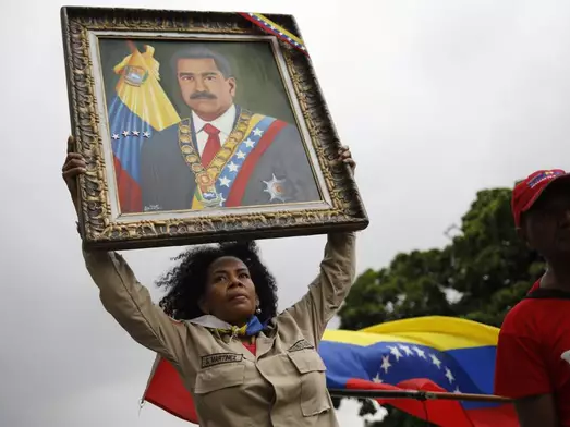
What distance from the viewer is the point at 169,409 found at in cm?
539

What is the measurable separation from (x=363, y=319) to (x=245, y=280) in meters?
13.9

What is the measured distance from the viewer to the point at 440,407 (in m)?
6.68

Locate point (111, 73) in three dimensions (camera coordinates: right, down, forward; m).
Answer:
(-0.85, -0.69, 4.11)

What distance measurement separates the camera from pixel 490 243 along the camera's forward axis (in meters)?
16.2

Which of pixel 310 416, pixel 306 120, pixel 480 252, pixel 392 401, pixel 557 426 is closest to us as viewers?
pixel 557 426

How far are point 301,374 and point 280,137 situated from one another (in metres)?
1.20

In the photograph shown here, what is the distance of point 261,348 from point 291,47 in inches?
67.5

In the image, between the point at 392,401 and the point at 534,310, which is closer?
the point at 534,310

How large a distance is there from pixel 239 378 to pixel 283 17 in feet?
6.89

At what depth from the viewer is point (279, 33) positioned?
4531 mm

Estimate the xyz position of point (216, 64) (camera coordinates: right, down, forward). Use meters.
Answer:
(-0.36, -0.77, 4.35)

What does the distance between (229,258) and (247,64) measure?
1038 mm

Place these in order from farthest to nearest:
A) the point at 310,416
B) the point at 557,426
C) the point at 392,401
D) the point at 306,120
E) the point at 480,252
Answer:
1. the point at 480,252
2. the point at 392,401
3. the point at 306,120
4. the point at 310,416
5. the point at 557,426

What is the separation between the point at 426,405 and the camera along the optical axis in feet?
21.5

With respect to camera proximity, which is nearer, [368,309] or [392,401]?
[392,401]

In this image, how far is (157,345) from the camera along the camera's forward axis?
369cm

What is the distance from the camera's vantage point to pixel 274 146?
4148 mm

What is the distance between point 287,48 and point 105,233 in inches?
65.3

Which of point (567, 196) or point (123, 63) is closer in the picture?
point (567, 196)

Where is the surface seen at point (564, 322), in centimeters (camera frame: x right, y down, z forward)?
(93, 37, 282)

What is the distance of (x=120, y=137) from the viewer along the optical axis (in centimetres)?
386

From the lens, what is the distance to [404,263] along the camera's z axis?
18596 millimetres
